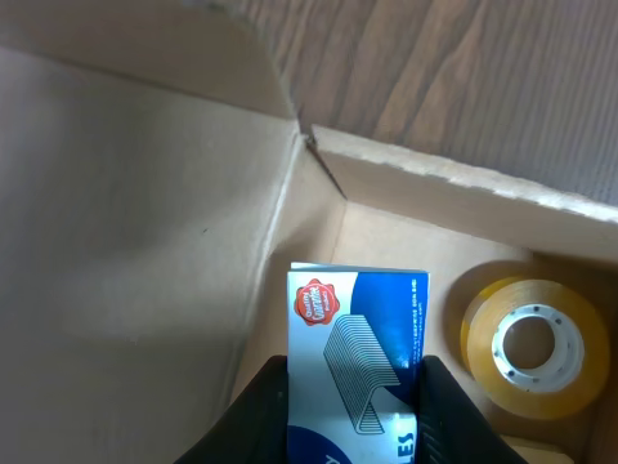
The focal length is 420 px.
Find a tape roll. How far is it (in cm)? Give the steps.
Position in the image: (546, 392)
Endpoints: (463, 341), (609, 356)
Size in the image = √((609 - 463)² + (356 - 341)²) = 147 px
Actual size ≈ 5.9 cm
Distance = focal length × actual size / size in the image = 420 × 5.9 / 147 = 16.9 cm
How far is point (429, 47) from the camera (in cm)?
19.5
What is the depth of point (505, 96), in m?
0.191
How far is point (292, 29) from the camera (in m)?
0.200
